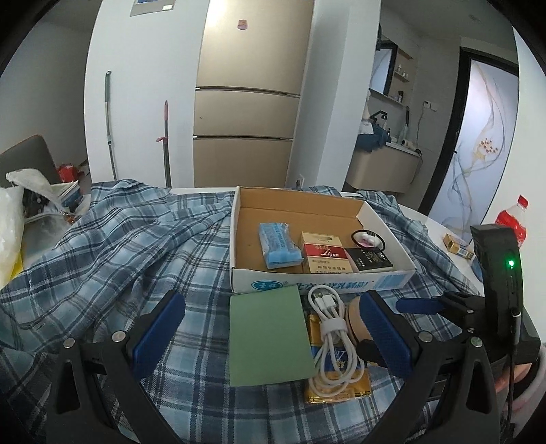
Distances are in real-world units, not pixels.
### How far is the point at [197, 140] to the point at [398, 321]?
Estimated: 106.8 centimeters.

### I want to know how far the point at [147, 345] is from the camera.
That's 6.2 centimeters.

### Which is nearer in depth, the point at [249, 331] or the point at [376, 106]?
The point at [249, 331], by the look of it.

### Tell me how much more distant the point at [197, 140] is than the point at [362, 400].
79.2 centimeters.

